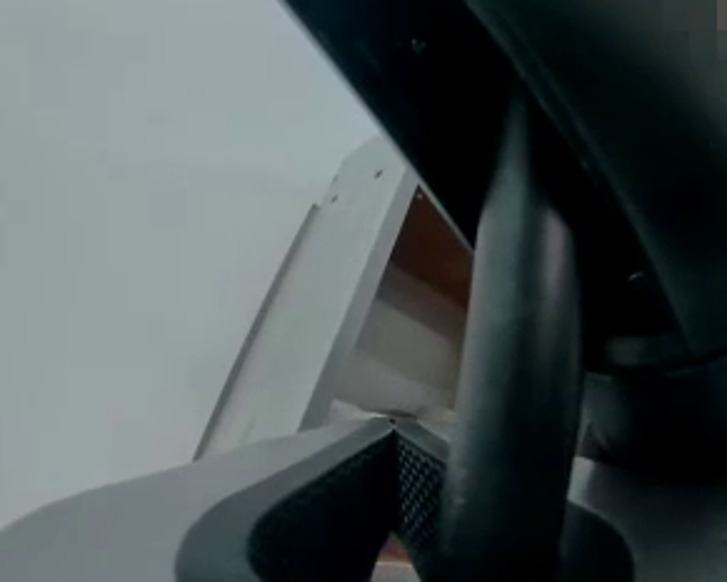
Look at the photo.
(1) does point x=488, y=370 exceed 3 centimeters in distance from the camera
(yes/no)
Solution: yes
(2) closer to camera: point x=390, y=335 or point x=438, y=223?
Solution: point x=438, y=223
(3) distance from camera to point x=168, y=63? [centimeters]
Solution: 30.5
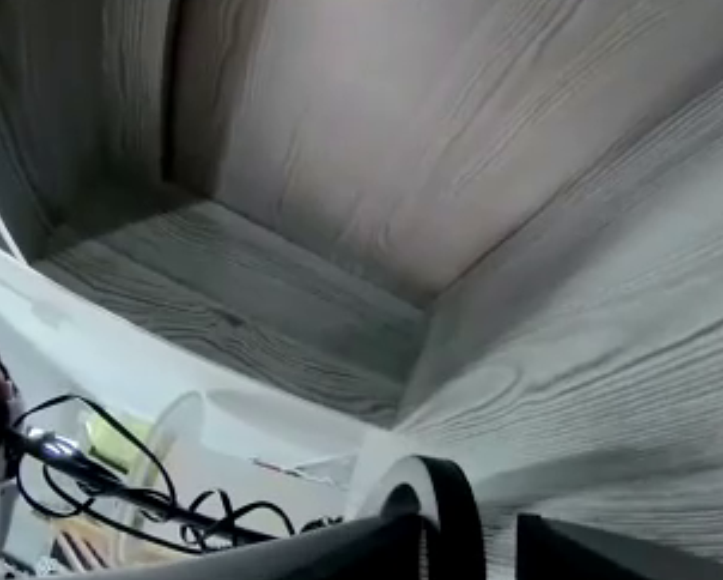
(4) does point x=250, y=243 exceed 10 centimeters in distance from the camera
(yes/no)
Solution: yes
(5) closer to camera: point x=530, y=51 or point x=379, y=101?
Solution: point x=530, y=51
(6) distance from camera to point x=611, y=401? [centimeters]
Solution: 10.7
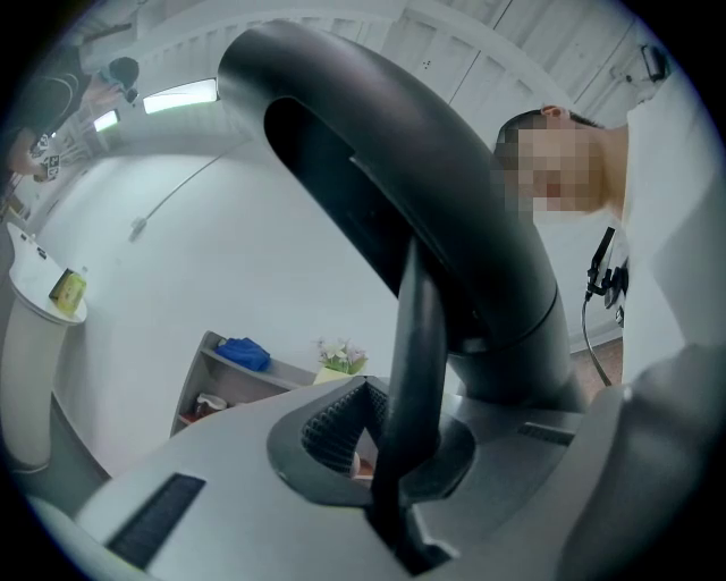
(7) does point x=208, y=296 exceed 30 centimeters in distance from the camera
(yes/no)
Solution: yes
(8) distance from camera to point x=217, y=288? [centimeters]
Solution: 61.2
